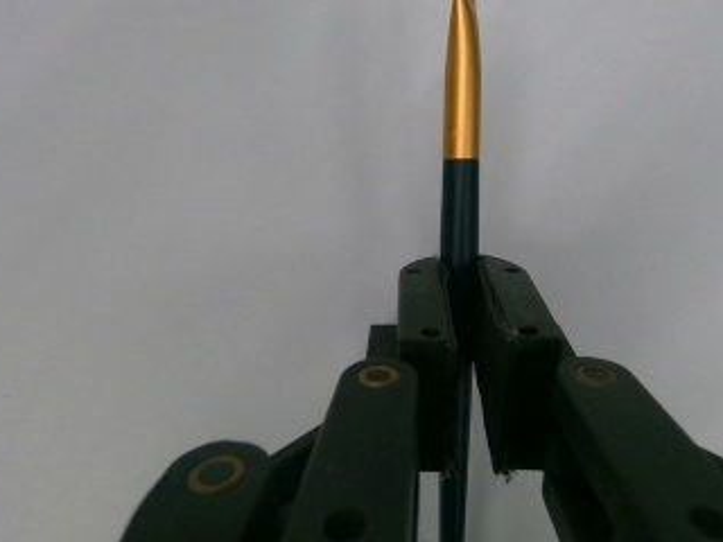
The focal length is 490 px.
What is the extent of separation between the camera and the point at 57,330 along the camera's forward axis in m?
0.140

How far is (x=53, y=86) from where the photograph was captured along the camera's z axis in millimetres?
137

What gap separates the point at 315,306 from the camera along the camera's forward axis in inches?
5.25

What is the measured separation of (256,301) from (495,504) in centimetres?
8.5

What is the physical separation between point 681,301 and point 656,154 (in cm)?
4.0

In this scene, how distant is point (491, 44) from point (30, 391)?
155 millimetres

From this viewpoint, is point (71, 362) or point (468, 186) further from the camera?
point (71, 362)

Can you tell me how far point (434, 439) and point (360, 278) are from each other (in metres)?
0.064

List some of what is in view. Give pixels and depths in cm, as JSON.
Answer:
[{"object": "pen", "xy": [462, 102], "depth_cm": 8.4}]

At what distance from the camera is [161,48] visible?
13.4 cm

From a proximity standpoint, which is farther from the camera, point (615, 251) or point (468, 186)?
point (615, 251)

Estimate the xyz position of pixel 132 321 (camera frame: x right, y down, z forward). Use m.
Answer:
(-0.061, 0.014, 0.138)

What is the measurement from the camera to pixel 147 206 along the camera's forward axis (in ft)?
0.447

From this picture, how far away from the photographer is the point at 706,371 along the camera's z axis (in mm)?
125

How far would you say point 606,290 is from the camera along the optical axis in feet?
0.415

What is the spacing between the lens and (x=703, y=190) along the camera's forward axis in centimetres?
12.3

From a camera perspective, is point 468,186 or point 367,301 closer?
point 468,186

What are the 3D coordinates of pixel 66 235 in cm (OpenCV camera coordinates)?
(-7.8, -0.9, 13.8)
